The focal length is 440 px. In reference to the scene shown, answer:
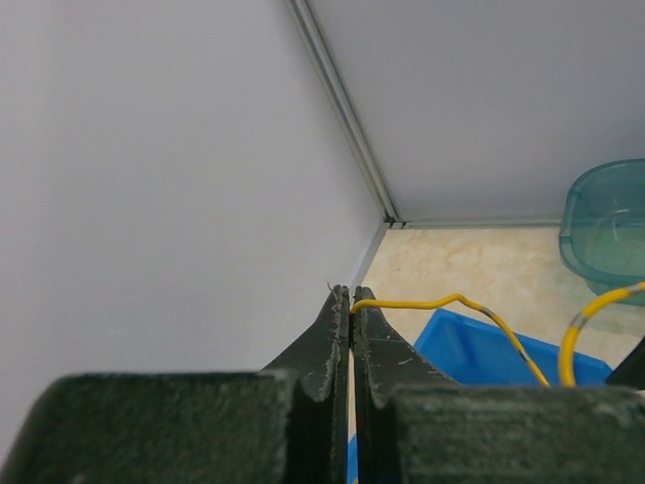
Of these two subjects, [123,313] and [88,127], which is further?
[123,313]

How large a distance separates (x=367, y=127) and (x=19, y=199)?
586 millimetres

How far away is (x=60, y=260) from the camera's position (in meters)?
0.447

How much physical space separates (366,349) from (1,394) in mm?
450

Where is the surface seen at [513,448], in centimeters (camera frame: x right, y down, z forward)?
(1.4, 1.5, 3.0)

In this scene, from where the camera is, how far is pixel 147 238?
0.521 metres

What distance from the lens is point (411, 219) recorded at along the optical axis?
95.1cm

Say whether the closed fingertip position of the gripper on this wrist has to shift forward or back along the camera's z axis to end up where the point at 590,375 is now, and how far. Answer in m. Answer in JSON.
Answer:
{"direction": "forward", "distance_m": 0.289}

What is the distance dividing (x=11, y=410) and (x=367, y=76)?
26.32 inches

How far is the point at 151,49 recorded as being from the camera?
1.698ft

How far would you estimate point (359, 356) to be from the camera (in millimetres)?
89

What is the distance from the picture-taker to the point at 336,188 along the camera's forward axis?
2.713ft

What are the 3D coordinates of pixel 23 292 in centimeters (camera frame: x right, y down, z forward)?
(-27.8, 4.7, 42.2)

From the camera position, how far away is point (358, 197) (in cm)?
89.0

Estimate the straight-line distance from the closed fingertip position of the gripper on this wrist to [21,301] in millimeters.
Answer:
400

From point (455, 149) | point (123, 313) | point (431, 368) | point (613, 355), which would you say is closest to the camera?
point (431, 368)

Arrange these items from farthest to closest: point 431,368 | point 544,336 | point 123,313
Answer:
point 544,336
point 123,313
point 431,368

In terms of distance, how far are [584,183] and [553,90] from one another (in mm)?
151

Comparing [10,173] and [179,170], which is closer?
[10,173]

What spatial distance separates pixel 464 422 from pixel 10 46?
51.1cm

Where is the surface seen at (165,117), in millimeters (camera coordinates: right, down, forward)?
(-187, -150, 535)

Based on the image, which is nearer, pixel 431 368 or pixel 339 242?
pixel 431 368

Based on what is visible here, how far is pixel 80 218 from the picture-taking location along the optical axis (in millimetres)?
460

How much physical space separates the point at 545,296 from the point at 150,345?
0.552m

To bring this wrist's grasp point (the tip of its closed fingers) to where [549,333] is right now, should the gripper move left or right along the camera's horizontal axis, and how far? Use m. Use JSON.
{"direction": "right", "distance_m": 0.311}

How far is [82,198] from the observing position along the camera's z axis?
46.1cm

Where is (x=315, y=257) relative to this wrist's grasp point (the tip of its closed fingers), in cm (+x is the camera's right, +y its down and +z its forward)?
(-2.1, 0.8, 63.0)
